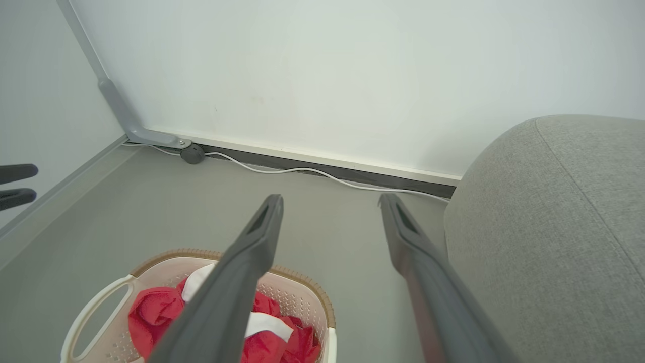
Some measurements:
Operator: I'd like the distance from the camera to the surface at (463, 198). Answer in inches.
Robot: 14.0 in.
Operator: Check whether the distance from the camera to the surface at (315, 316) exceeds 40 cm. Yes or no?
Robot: No.
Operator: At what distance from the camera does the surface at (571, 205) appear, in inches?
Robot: 7.6 in.
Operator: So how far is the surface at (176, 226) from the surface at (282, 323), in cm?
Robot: 35.6 cm.
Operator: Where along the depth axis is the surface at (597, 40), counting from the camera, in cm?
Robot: 32.6 cm.
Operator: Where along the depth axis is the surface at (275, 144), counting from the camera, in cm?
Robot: 59.9 cm.
